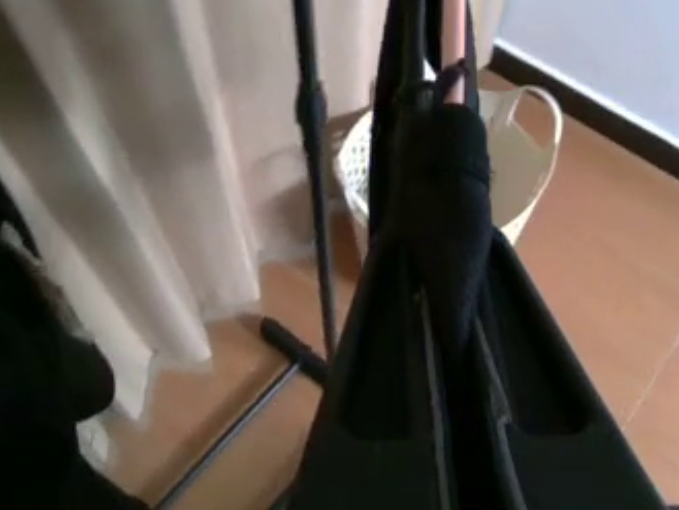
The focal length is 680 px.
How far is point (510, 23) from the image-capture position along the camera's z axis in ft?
5.70

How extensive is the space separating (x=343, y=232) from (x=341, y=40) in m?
0.51

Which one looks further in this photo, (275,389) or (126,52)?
(275,389)

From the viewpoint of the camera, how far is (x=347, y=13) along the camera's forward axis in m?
1.11

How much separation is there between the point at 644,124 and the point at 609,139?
0.369 feet

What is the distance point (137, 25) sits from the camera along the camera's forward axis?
29.46 inches

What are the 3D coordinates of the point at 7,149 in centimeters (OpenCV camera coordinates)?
(-34.7, -11.0, 72.9)

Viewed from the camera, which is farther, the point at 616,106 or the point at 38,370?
the point at 616,106

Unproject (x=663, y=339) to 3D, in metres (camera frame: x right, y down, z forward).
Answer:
(0.701, 0.183, 1.396)

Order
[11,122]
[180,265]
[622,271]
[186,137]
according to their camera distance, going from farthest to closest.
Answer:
[622,271], [180,265], [186,137], [11,122]

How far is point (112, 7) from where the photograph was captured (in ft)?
2.32

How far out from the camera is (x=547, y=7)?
1614 millimetres

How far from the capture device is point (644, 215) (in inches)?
61.89

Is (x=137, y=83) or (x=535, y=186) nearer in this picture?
(x=137, y=83)

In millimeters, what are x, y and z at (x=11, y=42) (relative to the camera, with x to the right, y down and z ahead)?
(-303, -197, 646)

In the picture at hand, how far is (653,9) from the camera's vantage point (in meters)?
1.42

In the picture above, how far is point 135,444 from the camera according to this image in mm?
1317

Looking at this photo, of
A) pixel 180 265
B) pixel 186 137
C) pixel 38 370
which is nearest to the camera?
pixel 38 370

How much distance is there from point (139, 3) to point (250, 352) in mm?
836

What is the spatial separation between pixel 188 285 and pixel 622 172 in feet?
3.59

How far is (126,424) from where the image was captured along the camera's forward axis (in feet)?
4.37

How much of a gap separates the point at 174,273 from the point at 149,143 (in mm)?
333

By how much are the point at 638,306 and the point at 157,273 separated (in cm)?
101.9
